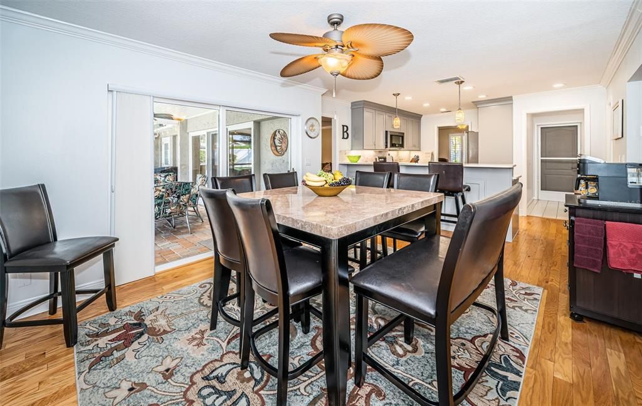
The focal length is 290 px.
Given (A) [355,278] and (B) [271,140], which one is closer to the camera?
(A) [355,278]

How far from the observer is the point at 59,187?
7.89 feet

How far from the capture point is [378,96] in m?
5.34

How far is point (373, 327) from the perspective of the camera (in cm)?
195

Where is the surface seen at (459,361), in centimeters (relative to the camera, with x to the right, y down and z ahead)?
(78, 89, 160)

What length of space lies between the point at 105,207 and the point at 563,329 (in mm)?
3756

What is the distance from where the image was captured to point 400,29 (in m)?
1.63

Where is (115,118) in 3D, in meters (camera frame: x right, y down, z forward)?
(-1.89, -0.78, 2.63)

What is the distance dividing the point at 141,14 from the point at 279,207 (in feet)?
6.83

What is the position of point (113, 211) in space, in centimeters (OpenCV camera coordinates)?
(-196, 8, 270)

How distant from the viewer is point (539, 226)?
467cm

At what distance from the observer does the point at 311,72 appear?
3.81 meters

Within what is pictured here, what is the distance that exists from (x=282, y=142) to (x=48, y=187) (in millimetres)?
2747

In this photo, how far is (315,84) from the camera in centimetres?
438

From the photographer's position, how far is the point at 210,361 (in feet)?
5.35

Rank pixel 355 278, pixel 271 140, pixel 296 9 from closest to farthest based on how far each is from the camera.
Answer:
1. pixel 355 278
2. pixel 296 9
3. pixel 271 140

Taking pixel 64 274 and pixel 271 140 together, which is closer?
pixel 64 274

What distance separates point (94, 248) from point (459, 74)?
4.53 metres

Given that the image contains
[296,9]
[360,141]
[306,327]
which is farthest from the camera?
[360,141]

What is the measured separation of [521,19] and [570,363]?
2.61 m

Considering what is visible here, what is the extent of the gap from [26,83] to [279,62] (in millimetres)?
2277

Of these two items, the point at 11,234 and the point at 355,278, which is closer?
the point at 355,278

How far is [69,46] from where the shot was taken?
7.93ft
